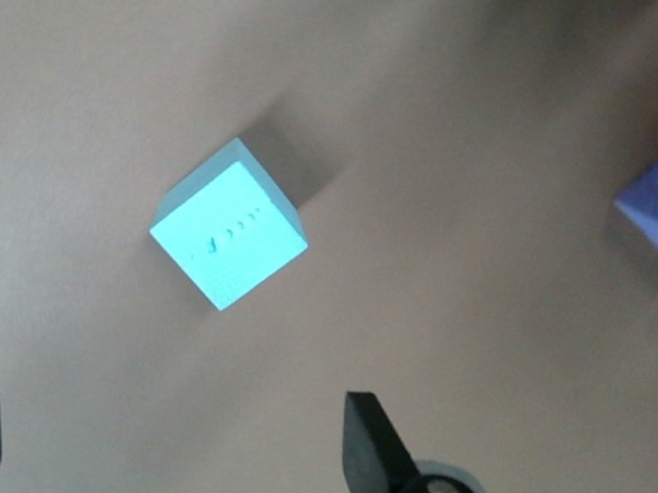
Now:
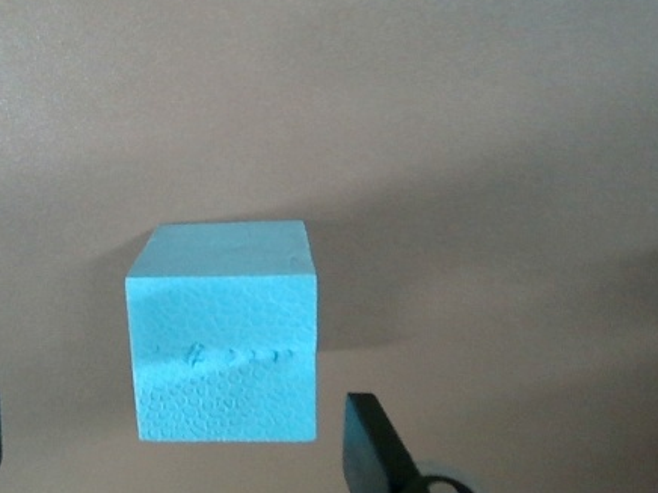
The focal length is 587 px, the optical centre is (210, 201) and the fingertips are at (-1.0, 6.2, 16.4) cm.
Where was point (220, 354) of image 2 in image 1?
[224, 235]
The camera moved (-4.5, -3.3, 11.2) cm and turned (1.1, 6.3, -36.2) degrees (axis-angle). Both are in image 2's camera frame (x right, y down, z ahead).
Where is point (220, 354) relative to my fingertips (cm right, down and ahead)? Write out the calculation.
Same point in image 1: (224, 235)
Lens distortion: small
With the camera's turn undone = (224, 235) rotated by (-1.1, -6.3, 36.2) degrees = (137, 228)
Disparity in y = 228 − 354 = -126 px
Pixels from centre = 228 − 201 = 27 px
Depth = (focal length × move down − pixels from centre × move ahead) ÷ disparity = (587 × (-3.3) − 27 × 11.2) ÷ (-126) = (-1937.1 − 302.4) ÷ (-126) = -2239.5 ÷ (-126) = 17.8 cm
Right of the camera = (x − centre x) × depth ÷ focal length = (220 − 210) × 17.8 ÷ 587 = 0.3 cm
Down from the camera = (y − centre y) × depth ÷ focal length = (354 − 201) × 17.8 ÷ 587 = 4.6 cm
From the fingertips = (right, down, depth) − fingertips = (0.3, 4.6, 17.8) − (-1.0, 6.2, 16.4) = (1.3, -1.6, 1.4) cm
Would closing now pinch that exact spot? no
